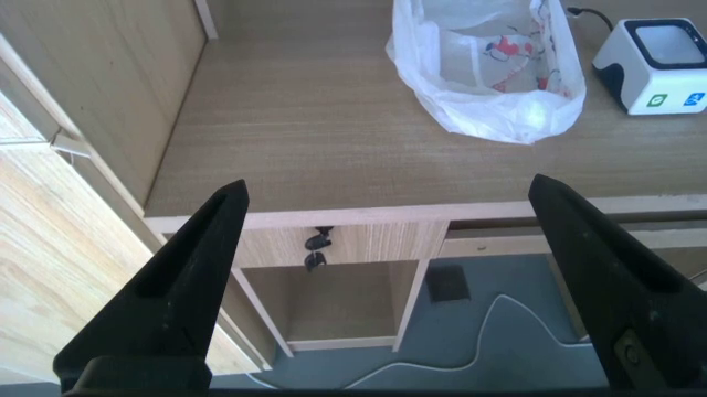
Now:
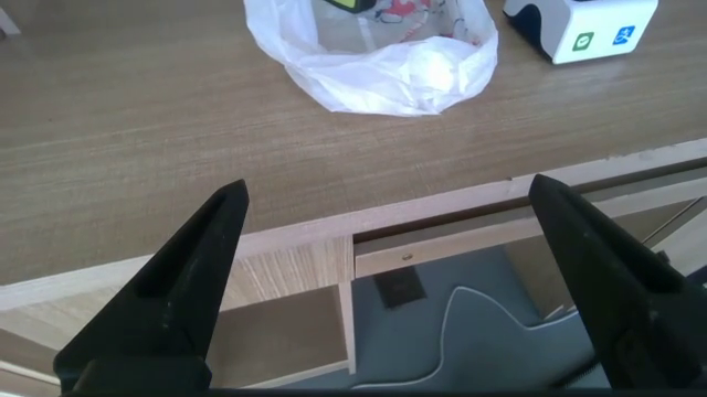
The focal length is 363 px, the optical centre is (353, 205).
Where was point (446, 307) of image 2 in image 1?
[487, 311]
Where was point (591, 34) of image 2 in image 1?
[665, 95]
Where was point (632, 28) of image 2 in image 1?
[702, 94]
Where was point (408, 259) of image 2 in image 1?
[481, 250]
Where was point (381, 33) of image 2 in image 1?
[489, 68]
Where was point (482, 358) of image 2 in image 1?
[514, 363]
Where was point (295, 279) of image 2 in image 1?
[396, 249]
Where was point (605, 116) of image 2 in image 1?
[665, 163]
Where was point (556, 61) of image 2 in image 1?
[631, 112]
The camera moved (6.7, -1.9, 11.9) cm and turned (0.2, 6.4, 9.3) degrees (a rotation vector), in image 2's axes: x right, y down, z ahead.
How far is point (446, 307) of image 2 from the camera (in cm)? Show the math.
In image 1: (487, 311)
Lens distortion: small
With the camera's turn undone = (487, 311) rotated by (-0.2, -6.4, -9.3) degrees = (458, 289)
Parallax in y = 289 − 307 = -18 px
Pixels from centre = 289 − 205 = 84 px
Depth = (focal length × move down − pixels from centre × move ahead) ÷ parallax = (363 × (-1.9) − 84 × 11.9) ÷ (-18) = (-689.7 − 999.6) ÷ (-18) = -1689.3 ÷ (-18) = 93.8 cm
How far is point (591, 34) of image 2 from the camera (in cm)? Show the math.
In image 1: (665, 95)
Lens distortion: small
With the camera's turn undone = (665, 95) rotated by (-0.2, -6.4, -9.3) degrees = (581, 63)
Parallax in y = 63 − 34 = 29 px
Pixels from centre = 63 − 205 = -142 px
Depth = (focal length × move down − pixels from centre × move ahead) ÷ parallax = (363 × (-1.9) − (-142) × 11.9) ÷ 29 = (-689.7 − (-1689.8)) ÷ 29 = 1000.1 ÷ 29 = 34.5 cm
